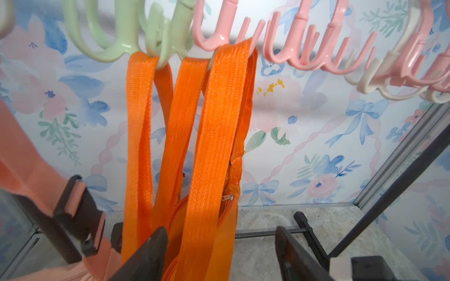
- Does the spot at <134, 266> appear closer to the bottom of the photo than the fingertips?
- yes
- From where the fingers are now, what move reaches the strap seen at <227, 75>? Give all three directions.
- 4 millimetres right / 78 millimetres up / 57 millimetres forward
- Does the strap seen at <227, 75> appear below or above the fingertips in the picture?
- above
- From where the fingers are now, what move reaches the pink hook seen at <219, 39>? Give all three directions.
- 2 millimetres left / 101 millimetres up / 85 millimetres forward
